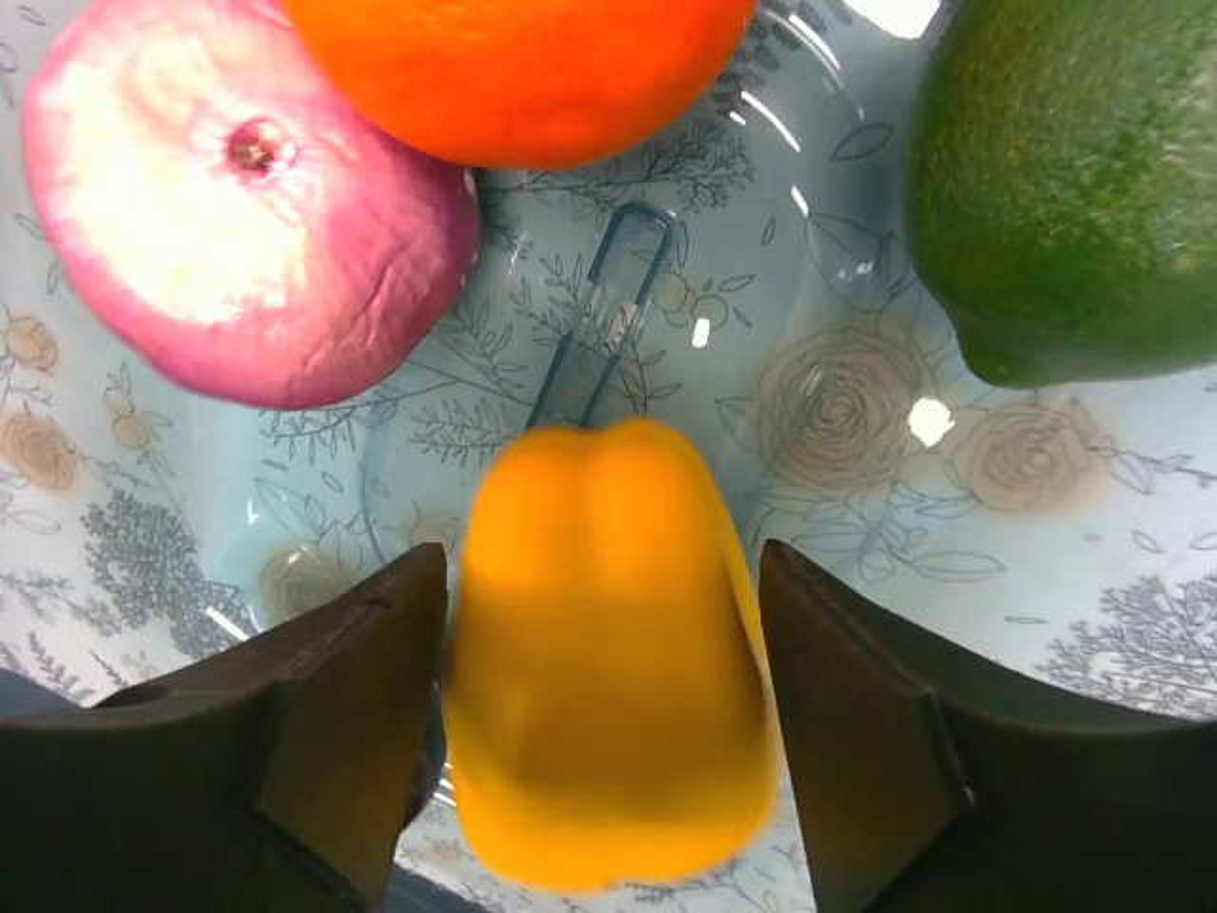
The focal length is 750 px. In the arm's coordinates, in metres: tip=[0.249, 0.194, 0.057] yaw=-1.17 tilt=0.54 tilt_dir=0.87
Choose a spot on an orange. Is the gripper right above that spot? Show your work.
Orange: at (487, 84)
Where the gripper would land: (602, 560)
Error right in the image ≈ -0.007 m
Error up in the image ≈ 0.083 m
Image right, in the arm's axes = (cos(yaw), sin(yaw)) = (cos(-1.17), sin(-1.17)) = (0.390, -0.921)
Image up, in the arm's axes = (-sin(yaw), cos(yaw)) = (0.921, 0.390)
Move = error right * image right + error up * image up = -0.007 * (0.390, -0.921) + 0.083 * (0.921, 0.390) = (0.074, 0.039) m
New position = tip + move = (0.249, 0.194) + (0.074, 0.039) = (0.323, 0.233) m
Length of the move = sqrt(0.074^2 + 0.039^2) = 0.084 m
Lined up (within 0.02 m)? 0.084 >= 0.02, so no
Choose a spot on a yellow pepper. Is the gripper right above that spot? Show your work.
Yellow pepper: at (611, 721)
Where the gripper would land: (602, 560)
Error right in the image ≈ 0.009 m
Error up in the image ≈ -0.018 m
Image right, in the arm's axes = (cos(yaw), sin(yaw)) = (cos(-1.17), sin(-1.17)) = (0.390, -0.921)
Image up, in the arm's axes = (-sin(yaw), cos(yaw)) = (0.921, 0.390)
Move = error right * image right + error up * image up = 0.009 * (0.390, -0.921) + (-0.018) * (0.921, 0.390) = (-0.013, -0.015) m
New position = tip + move = (0.249, 0.194) + (-0.013, -0.015) = (0.236, 0.179) m
Length of the move = sqrt((-0.013)^2 + (-0.015)^2) = 0.01985 m
Lined up (within 0.02 m)? 0.01985 < 0.02, so yes
